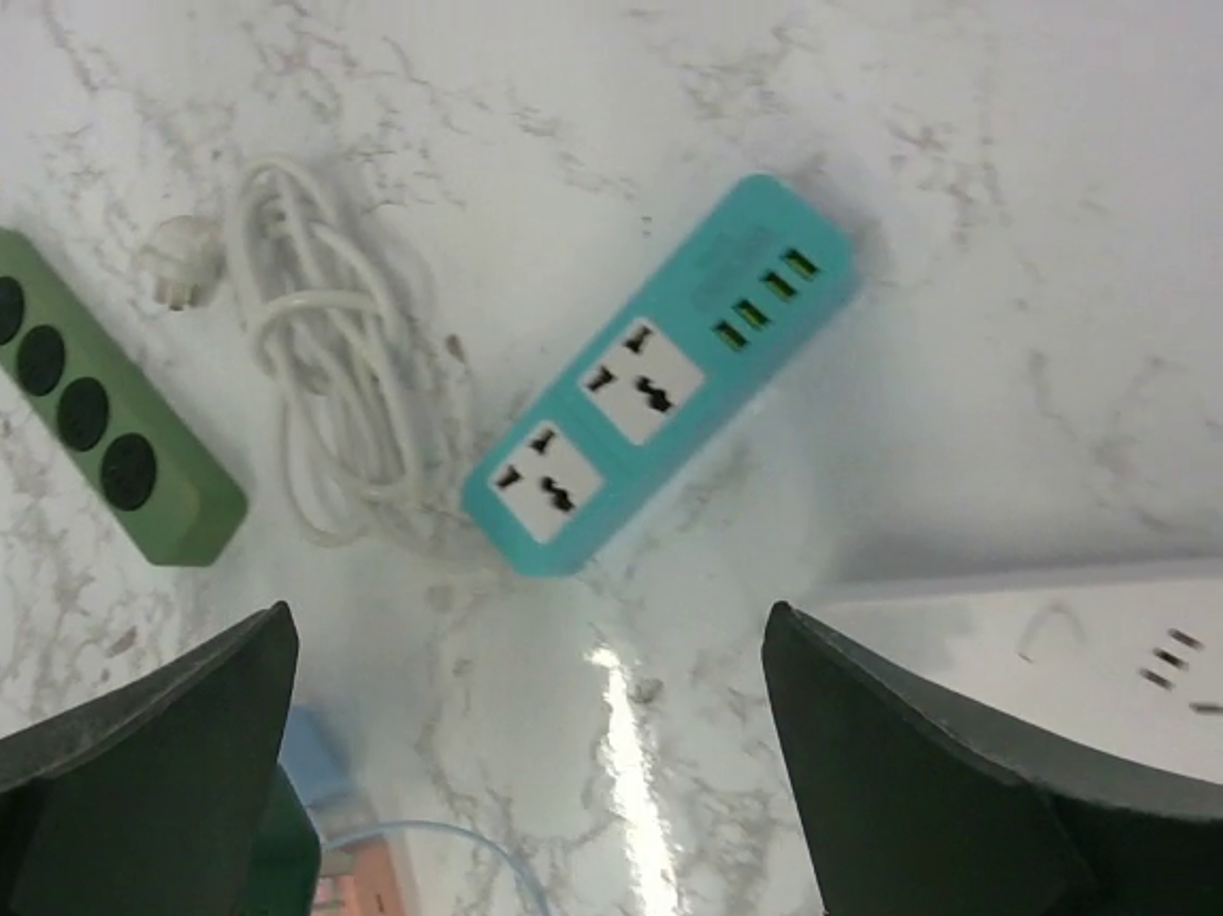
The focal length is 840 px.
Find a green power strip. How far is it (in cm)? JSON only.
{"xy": [180, 505], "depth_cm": 37.8}
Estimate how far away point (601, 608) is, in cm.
32.3
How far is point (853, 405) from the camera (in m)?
0.288
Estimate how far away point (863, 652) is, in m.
0.119
